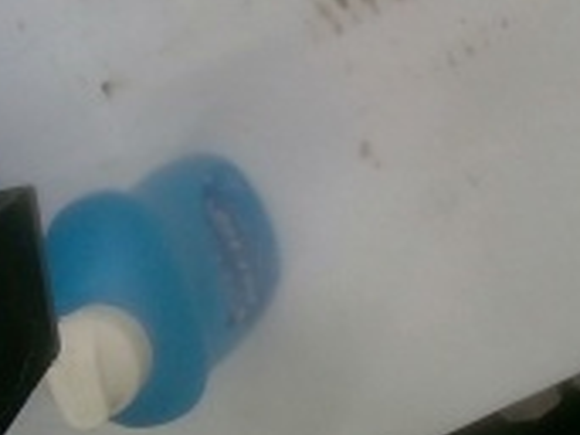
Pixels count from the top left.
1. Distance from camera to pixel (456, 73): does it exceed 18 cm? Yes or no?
yes
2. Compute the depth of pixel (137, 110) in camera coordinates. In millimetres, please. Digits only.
407
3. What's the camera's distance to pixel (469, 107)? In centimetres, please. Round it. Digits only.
38
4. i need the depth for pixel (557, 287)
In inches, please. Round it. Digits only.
15
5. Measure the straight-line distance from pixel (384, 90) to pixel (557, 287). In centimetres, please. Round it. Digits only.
14
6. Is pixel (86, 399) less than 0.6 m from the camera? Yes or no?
yes
